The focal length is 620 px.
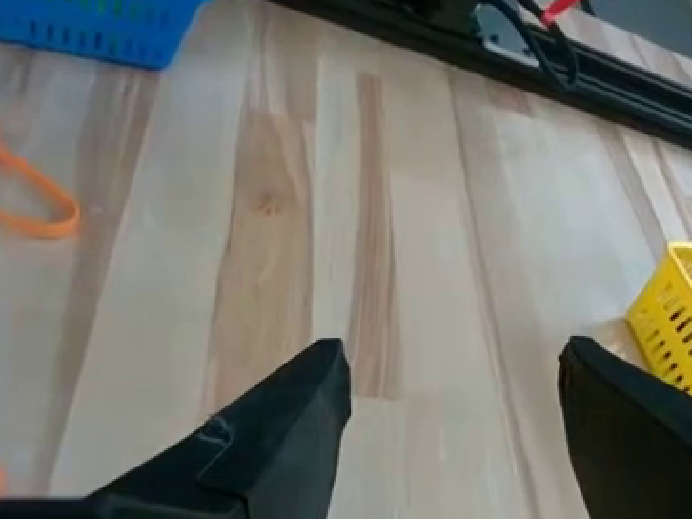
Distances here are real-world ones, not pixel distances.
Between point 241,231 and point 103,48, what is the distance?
0.121 metres

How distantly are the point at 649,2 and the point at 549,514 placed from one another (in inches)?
139.47

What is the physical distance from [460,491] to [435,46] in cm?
32.2

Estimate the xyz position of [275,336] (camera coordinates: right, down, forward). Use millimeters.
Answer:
(-30, 33, 271)

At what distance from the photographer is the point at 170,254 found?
0.912 ft

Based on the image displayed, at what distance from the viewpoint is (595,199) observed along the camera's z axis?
0.426 m

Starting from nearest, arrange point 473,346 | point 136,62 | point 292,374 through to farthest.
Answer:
point 292,374
point 473,346
point 136,62

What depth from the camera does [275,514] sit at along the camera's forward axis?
0.216 feet

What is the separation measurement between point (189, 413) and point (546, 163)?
30.5 centimetres

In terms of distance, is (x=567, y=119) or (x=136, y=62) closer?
(x=136, y=62)

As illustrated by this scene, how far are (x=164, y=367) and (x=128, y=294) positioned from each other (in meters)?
0.035

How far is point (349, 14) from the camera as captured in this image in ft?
1.428

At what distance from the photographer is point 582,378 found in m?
0.091

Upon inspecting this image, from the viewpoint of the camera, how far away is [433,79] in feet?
1.456

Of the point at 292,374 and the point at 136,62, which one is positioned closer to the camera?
the point at 292,374

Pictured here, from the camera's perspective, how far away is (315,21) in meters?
0.434

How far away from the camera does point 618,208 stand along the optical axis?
42.9 cm

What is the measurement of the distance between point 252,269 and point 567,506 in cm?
17.7

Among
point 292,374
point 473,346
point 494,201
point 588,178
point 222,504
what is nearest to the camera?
point 222,504

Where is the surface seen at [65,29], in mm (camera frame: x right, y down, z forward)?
(-134, -111, 314)

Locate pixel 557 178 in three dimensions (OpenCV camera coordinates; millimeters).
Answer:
(149, -57, 424)

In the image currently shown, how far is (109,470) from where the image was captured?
0.713 feet

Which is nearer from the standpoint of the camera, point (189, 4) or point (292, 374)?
point (292, 374)
